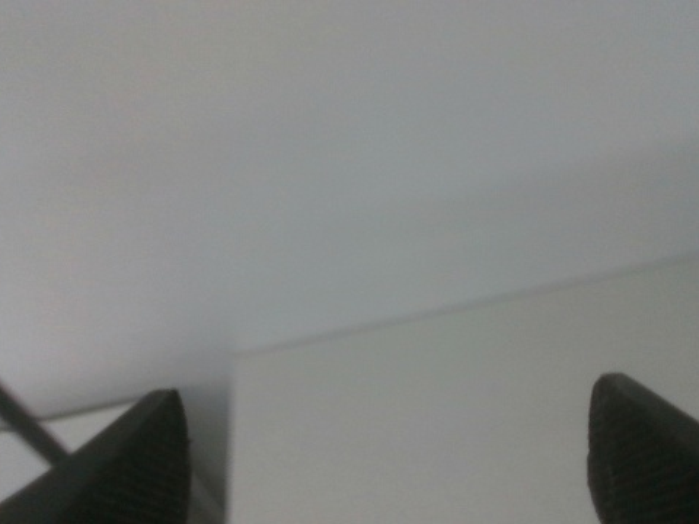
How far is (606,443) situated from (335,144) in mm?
515

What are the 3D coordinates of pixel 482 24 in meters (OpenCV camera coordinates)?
(0.109, -0.195, 0.537)

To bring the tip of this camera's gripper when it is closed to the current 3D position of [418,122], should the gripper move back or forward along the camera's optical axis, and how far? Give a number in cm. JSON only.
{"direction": "forward", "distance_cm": 47.6}

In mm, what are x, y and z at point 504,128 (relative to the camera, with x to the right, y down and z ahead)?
(144, -124, 608)

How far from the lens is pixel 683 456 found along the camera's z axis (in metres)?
0.085

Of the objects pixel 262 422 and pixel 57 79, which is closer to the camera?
pixel 57 79

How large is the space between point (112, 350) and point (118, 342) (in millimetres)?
14

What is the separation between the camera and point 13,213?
0.625 metres

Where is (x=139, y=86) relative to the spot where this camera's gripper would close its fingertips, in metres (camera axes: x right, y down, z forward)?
(-0.180, -0.175, 0.430)

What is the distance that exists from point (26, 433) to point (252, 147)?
0.976ft

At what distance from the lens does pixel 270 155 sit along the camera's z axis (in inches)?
23.81

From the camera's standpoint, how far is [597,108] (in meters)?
0.603

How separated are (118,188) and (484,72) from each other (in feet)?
1.132

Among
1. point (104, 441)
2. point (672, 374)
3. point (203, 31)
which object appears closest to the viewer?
point (104, 441)

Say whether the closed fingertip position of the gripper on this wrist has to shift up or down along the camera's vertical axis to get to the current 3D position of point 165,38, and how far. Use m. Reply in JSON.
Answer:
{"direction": "up", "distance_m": 0.206}

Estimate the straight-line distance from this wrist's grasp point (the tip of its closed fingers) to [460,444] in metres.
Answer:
0.550

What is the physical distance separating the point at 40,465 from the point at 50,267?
24.0 cm

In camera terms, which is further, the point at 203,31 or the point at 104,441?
the point at 203,31

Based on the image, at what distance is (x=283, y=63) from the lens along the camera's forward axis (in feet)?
1.790

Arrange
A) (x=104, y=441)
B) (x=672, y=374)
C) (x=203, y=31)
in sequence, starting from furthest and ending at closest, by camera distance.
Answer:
1. (x=672, y=374)
2. (x=203, y=31)
3. (x=104, y=441)

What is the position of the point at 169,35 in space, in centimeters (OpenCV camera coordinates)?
(-14.0, -17.7, 52.2)

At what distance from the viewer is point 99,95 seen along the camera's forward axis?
0.551 metres

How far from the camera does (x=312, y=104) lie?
0.573 metres

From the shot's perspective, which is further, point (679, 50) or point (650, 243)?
point (650, 243)

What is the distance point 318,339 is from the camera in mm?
783

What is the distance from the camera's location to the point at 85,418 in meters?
0.786

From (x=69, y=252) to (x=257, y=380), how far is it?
0.799 feet
